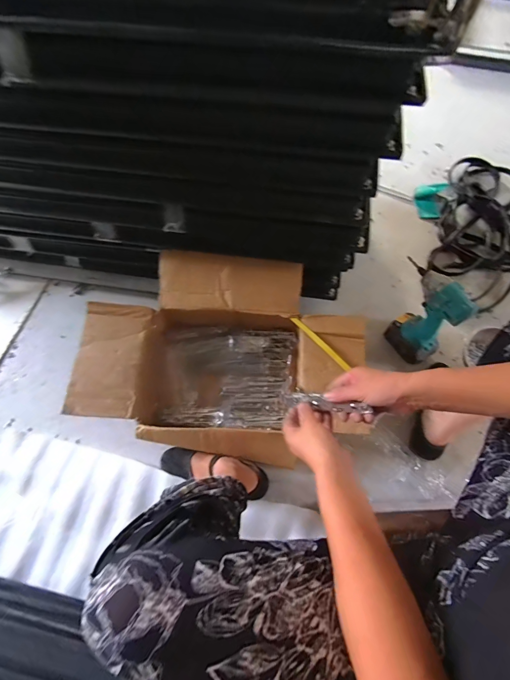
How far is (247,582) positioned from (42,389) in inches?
31.83

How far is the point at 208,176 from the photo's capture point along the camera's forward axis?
1.853 feet

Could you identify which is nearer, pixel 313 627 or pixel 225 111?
pixel 313 627

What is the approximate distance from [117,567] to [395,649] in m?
0.26

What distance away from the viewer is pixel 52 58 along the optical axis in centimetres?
43.5

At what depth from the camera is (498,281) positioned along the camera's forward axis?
39.26 inches

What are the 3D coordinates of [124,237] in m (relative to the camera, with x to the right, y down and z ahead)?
(-0.299, -0.233, 0.758)

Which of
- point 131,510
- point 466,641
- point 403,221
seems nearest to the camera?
point 466,641

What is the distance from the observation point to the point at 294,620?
31.9 centimetres

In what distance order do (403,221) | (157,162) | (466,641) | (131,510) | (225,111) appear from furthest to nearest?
(403,221) → (131,510) → (157,162) → (225,111) → (466,641)

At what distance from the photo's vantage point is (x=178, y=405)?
82.3cm

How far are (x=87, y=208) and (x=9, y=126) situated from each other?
0.573 feet

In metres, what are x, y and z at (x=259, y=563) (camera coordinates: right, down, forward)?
(0.004, 0.236, 0.351)

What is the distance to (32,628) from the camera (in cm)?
46.0

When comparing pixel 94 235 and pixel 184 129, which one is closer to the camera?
pixel 184 129

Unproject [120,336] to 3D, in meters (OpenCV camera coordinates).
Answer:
(-0.310, -0.007, 0.768)

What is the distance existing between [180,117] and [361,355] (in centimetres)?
57.0

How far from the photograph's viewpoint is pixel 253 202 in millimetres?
592

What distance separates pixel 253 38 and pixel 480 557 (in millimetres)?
618

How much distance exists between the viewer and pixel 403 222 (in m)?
1.10

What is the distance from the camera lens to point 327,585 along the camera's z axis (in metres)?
0.35

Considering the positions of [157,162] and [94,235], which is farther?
[94,235]

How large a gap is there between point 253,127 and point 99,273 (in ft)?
2.24
